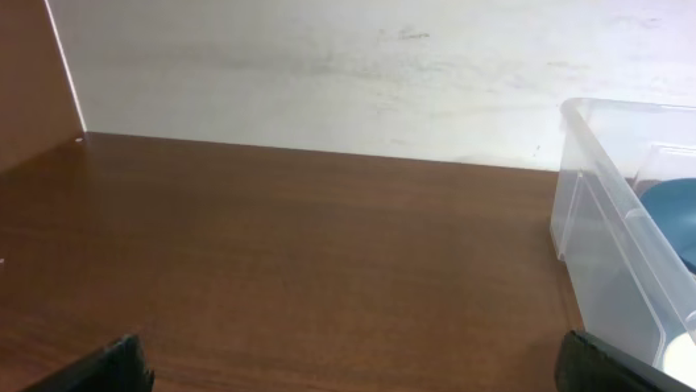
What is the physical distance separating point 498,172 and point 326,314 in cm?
35.5

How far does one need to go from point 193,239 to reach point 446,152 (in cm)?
36.3

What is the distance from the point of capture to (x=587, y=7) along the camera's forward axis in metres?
0.500

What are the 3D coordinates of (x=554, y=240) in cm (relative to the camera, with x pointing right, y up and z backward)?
(21.4, -4.7, -43.7)

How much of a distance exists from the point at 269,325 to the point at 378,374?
96mm

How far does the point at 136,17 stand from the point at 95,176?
23.7 centimetres

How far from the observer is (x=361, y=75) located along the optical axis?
59.0cm

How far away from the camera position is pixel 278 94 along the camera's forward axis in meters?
0.626

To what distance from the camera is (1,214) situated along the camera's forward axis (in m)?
0.484

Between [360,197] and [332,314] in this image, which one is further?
[360,197]

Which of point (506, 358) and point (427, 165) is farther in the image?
point (427, 165)

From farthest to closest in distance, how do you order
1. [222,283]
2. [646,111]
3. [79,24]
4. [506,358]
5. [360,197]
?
[79,24] → [360,197] → [646,111] → [222,283] → [506,358]

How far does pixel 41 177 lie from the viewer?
56.6 cm

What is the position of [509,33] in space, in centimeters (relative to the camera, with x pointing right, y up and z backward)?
(20.1, 20.2, -53.0)

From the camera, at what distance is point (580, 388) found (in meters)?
0.085

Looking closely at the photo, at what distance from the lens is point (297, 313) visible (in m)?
0.349

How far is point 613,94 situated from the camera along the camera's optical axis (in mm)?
538

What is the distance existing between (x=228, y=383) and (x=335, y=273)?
13.7cm

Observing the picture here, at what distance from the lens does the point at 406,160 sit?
62.2cm

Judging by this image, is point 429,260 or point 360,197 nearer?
point 429,260

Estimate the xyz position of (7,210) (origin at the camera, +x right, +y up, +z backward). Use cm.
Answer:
(-38.7, -1.7, -49.0)

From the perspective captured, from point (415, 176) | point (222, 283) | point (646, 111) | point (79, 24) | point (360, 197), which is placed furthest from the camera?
point (79, 24)

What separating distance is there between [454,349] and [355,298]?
0.092m
